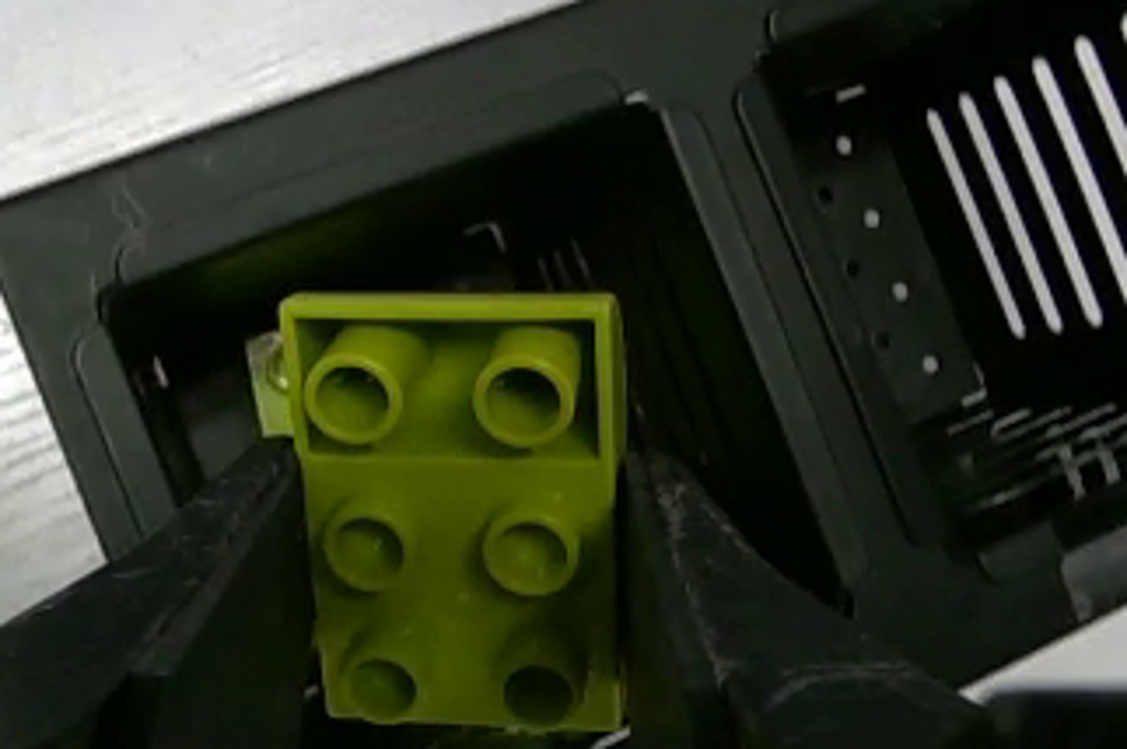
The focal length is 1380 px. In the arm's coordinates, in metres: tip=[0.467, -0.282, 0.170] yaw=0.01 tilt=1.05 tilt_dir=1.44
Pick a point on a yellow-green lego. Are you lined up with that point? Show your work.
Yellow-green lego: at (456, 418)
Where the gripper would land if it went straight down: (470, 479)
Error right in the picture ≈ -0.003 m
Error up in the picture ≈ 0.006 m
Picture right, in the arm's axes = (cos(yaw), sin(yaw)) = (cos(0.01), sin(0.01)) = (1.000, 0.010)
Picture up, in the arm's axes = (-sin(yaw), cos(yaw)) = (-0.010, 1.000)
Move = error right × picture right + error up × picture up = -0.003 × (1.000, 0.010) + 0.006 × (-0.010, 1.000) = (-0.003, 0.006) m
Target = tip + move = (0.467, -0.282) + (-0.003, 0.006) = (0.464, -0.276) m
Distance to move = √((-0.003)² + 0.006²) = 0.007 m
Lined up (within 0.02 m)? 0.007 < 0.02, so yes
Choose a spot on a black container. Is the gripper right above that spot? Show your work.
Black container: at (876, 173)
Where the gripper would land if it went straight down: (470, 479)
Error right in the picture ≈ 0.116 m
Error up in the picture ≈ 0.073 m
Picture right, in the arm's axes = (cos(yaw), sin(yaw)) = (cos(0.01), sin(0.01)) = (1.000, 0.010)
Picture up, in the arm's axes = (-sin(yaw), cos(yaw)) = (-0.010, 1.000)
Move = error right × picture right + error up × picture up = 0.116 × (1.000, 0.010) + 0.073 × (-0.010, 1.000) = (0.115, 0.074) m
Target = tip + move = (0.467, -0.282) + (0.115, 0.074) = (0.582, -0.208) m
Distance to move = √(0.115² + 0.074²) = 0.137 m
Lined up (within 0.02 m)? 0.137 ≥ 0.02, so no
